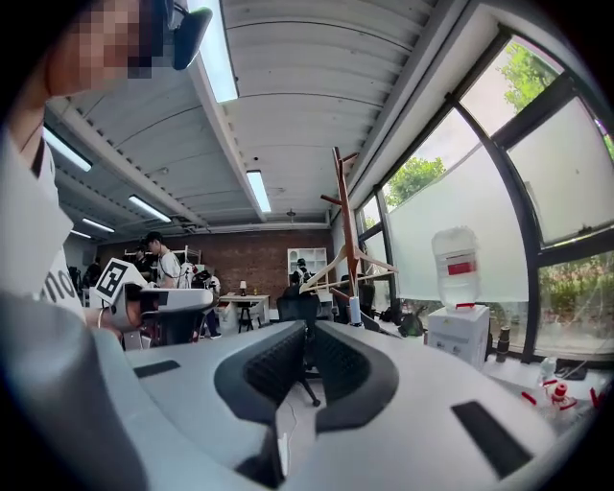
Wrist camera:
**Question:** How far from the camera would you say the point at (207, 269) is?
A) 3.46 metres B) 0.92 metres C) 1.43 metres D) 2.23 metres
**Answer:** A

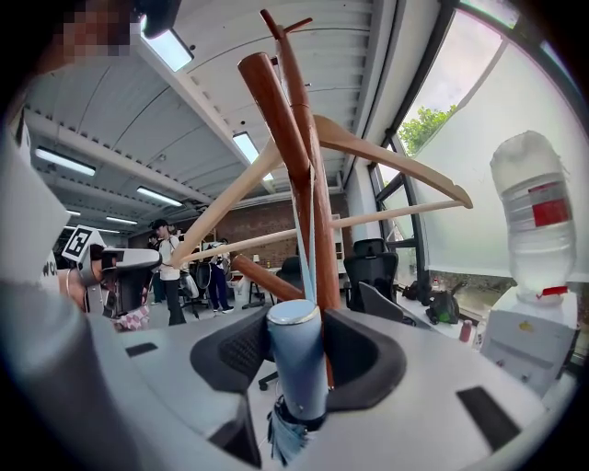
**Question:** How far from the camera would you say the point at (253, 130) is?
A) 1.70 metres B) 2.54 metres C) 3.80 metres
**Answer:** A

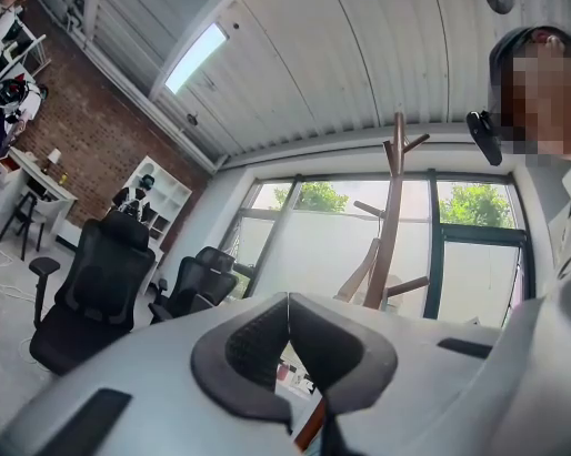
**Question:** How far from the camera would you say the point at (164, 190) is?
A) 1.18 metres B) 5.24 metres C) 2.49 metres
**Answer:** C

